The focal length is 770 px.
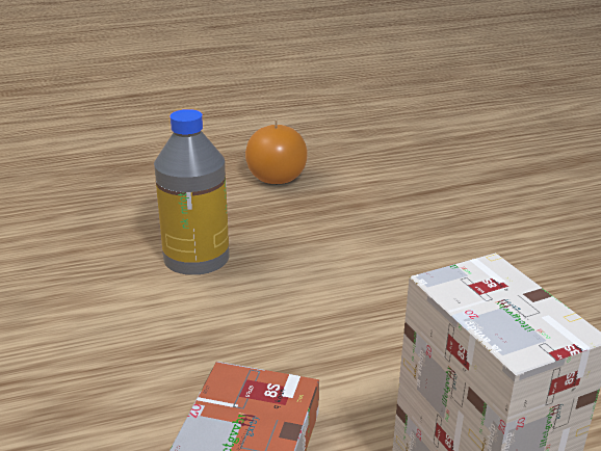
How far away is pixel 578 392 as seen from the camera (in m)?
0.41

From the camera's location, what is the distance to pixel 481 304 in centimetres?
43.1

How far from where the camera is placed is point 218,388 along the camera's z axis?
1.873ft

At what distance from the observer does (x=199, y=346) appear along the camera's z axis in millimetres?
668

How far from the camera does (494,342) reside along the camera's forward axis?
1.320 ft

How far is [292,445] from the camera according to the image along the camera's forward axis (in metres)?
0.52

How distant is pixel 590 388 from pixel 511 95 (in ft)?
2.84

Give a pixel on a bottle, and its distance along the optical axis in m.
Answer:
[191, 199], 0.723 m

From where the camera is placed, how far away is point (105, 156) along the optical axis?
101.1cm

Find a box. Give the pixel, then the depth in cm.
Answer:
(492, 404), 40.5 cm

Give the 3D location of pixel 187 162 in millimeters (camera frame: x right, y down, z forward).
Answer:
(-106, -59, 713)

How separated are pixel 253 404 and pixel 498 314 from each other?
0.21 metres

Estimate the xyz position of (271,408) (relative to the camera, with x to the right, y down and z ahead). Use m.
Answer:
(-0.021, 0.133, 0.553)

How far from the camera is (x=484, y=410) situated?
414mm
